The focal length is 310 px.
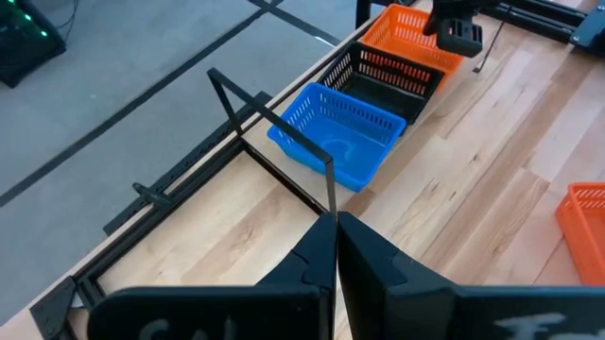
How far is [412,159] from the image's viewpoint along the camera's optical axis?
1.606 feet

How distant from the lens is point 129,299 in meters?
0.04

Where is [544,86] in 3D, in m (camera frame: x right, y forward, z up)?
(0.419, 0.529, 0.151)

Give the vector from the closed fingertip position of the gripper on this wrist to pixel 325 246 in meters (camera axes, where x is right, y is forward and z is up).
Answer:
(-0.005, -0.032, 0.001)

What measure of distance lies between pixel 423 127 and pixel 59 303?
1.985 ft

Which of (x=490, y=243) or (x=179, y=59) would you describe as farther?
(x=179, y=59)

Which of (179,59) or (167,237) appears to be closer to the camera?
(167,237)

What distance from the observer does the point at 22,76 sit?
2116 millimetres

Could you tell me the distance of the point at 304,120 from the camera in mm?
468

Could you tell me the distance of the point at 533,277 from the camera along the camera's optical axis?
38.6 centimetres

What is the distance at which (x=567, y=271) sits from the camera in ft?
1.26

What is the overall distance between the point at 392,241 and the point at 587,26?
0.55 meters

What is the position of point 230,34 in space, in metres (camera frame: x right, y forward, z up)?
(-0.517, 2.092, 0.952)

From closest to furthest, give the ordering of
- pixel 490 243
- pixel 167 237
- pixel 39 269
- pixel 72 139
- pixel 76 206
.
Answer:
pixel 490 243 < pixel 167 237 < pixel 39 269 < pixel 76 206 < pixel 72 139

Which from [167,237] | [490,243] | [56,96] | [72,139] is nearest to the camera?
[490,243]

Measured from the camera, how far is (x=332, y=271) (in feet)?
0.21

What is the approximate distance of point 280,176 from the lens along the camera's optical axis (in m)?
0.50

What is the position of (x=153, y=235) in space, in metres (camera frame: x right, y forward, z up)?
(-0.237, 0.475, -0.098)

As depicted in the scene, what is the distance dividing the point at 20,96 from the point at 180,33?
114.4cm

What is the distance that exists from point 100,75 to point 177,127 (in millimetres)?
836

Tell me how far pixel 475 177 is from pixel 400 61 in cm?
21.4

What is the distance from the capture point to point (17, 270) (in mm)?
1436

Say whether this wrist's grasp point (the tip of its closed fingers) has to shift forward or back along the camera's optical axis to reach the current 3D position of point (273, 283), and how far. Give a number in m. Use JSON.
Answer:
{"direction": "back", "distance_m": 0.052}

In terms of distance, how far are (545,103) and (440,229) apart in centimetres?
30.5

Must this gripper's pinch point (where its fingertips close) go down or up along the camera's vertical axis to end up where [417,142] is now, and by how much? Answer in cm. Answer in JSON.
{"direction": "up", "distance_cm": 7.0}

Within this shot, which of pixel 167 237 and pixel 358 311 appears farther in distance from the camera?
pixel 167 237

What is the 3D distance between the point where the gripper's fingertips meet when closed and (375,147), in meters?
0.36
